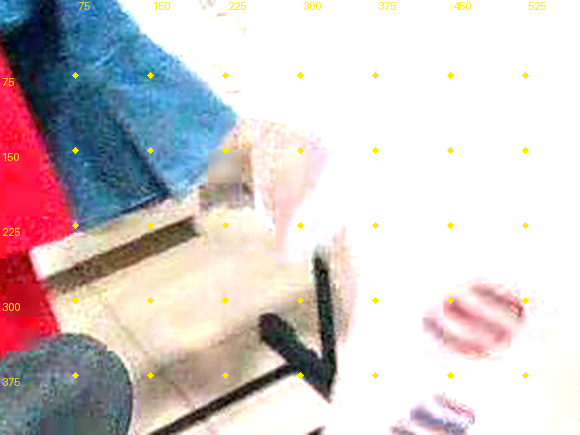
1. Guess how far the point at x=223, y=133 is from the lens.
70.9 cm from the camera.
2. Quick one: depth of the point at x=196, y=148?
The camera is 69.6 cm from the point at x=196, y=148.
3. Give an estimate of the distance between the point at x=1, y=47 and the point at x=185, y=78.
approx 14.1 cm
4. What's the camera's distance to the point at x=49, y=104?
Depth: 68.4 cm.
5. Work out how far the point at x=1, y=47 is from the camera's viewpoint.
Close to 67.2 cm.
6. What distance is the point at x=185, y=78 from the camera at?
The camera is 68.1 cm from the point at x=185, y=78.
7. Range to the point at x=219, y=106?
Roughly 70.4 cm.
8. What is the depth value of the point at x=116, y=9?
64.5 cm, roughly.
